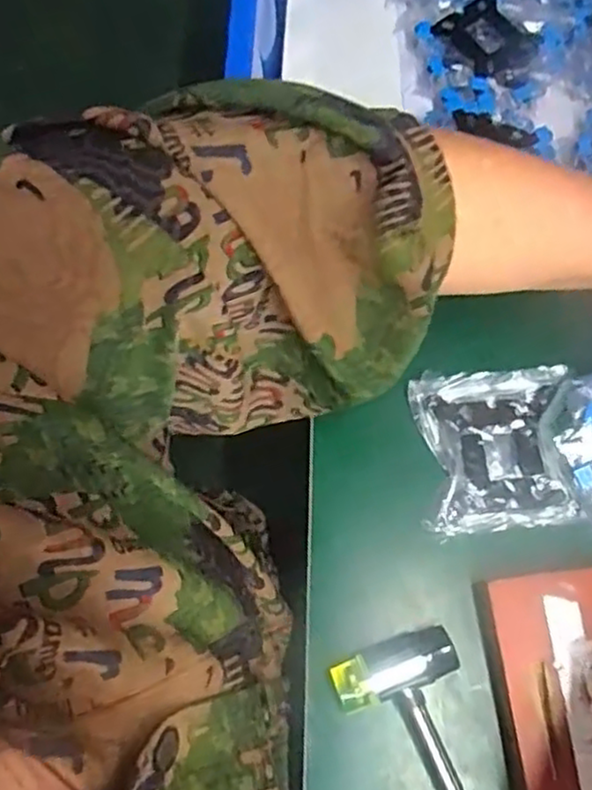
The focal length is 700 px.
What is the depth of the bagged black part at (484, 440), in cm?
45.6
